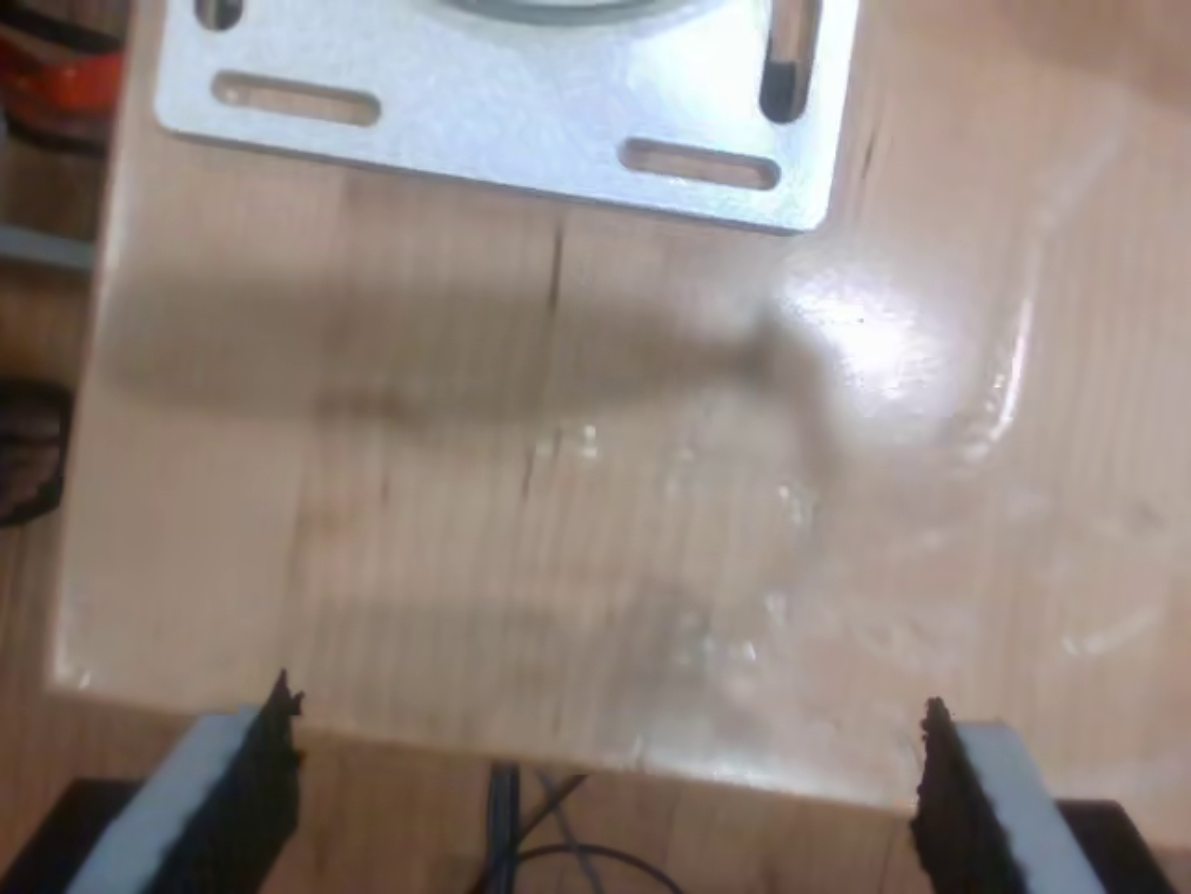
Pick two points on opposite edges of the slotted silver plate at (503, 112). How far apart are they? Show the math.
Real size ≈ 12.2 cm
Edge pixels: (155, 116), (842, 116)
Size in pixels = 842 - 155 = 687 px
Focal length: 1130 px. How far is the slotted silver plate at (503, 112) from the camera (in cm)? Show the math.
Distance = focal length × real size / size in pixels = 1130 × 12.2 / 687 = 20.1 cm
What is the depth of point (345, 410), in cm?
21.1
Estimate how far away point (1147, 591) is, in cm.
22.1
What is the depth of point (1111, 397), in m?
0.22
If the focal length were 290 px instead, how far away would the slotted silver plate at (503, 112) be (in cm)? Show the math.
Distance = focal length × real size / size in pixels = 290 × 12.2 / 687 = 5.1 cm
